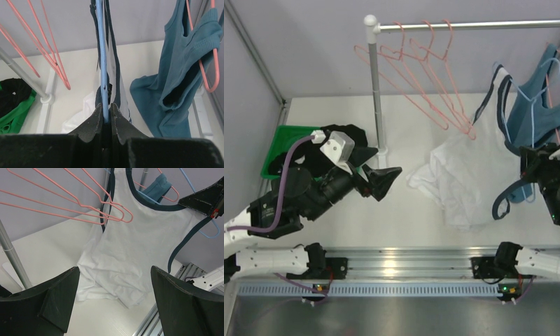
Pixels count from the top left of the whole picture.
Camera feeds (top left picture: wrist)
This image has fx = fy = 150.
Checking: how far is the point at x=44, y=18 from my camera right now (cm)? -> 70.2cm
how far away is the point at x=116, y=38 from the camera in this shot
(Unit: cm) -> 79.1cm
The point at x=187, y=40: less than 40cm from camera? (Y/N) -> Y
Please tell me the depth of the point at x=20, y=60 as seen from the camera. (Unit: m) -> 0.883m
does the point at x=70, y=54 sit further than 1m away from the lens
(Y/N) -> N
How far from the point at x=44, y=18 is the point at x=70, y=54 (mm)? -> 217mm
